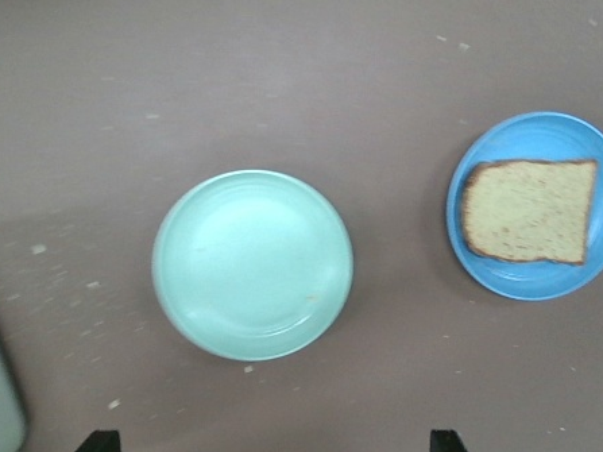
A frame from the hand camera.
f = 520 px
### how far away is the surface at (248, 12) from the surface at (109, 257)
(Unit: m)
About 0.29 m, straight-line.

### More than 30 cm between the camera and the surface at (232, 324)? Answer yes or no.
Yes.

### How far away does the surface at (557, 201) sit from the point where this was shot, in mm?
The camera is 539 mm from the surface at (557, 201).

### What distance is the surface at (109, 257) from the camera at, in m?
Depth: 0.55 m.

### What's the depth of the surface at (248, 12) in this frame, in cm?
Estimated at 52 cm.

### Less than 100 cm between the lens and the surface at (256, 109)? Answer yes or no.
Yes.

